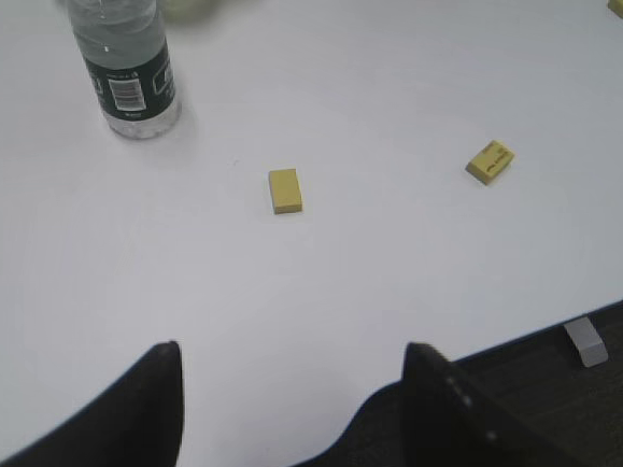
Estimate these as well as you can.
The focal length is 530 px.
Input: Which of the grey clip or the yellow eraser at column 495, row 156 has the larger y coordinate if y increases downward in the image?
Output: the grey clip
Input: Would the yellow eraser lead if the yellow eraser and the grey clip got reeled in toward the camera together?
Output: yes
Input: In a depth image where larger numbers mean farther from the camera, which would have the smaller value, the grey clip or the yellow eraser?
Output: the yellow eraser
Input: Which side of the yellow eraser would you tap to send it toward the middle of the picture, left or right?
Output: right
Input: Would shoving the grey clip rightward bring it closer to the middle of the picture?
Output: no
